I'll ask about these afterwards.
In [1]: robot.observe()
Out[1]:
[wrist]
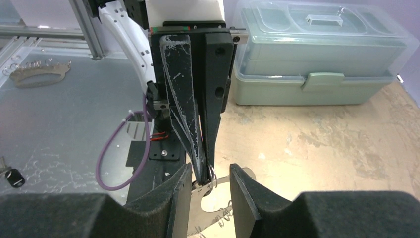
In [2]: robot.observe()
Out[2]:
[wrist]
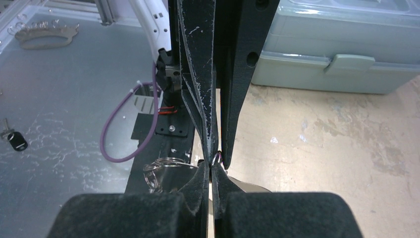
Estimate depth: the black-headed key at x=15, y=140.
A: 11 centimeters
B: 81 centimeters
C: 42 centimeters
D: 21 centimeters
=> C: 42 centimeters
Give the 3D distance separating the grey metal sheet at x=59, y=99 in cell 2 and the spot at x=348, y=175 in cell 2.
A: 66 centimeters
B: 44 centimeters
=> A: 66 centimeters
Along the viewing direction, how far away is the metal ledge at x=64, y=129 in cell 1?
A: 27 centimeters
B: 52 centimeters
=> B: 52 centimeters
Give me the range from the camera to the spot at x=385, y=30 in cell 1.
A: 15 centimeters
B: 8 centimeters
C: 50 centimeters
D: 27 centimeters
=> C: 50 centimeters
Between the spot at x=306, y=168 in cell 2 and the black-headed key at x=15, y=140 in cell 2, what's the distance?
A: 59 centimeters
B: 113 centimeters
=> A: 59 centimeters
